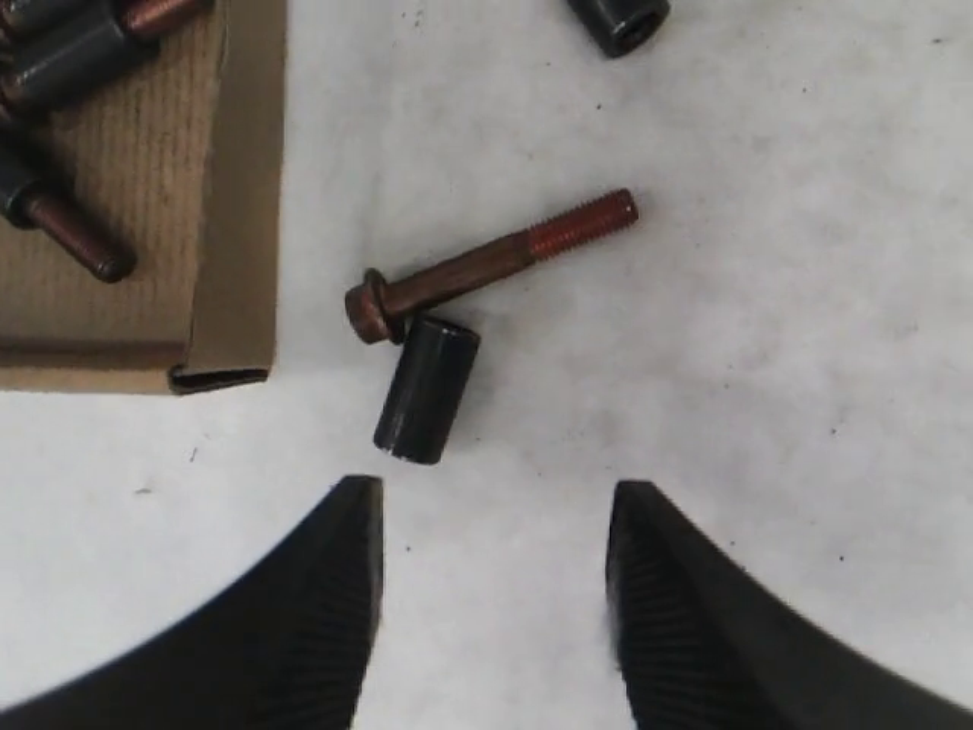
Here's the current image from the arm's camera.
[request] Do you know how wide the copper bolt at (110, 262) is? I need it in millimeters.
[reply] Around 11 mm, I'd say.
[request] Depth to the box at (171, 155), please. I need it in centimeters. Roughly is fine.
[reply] Close to 21 cm.
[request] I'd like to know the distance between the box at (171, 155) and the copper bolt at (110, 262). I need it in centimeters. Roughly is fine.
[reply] Looks like 3 cm.
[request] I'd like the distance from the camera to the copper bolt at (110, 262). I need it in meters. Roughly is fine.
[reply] Depth: 0.21 m.
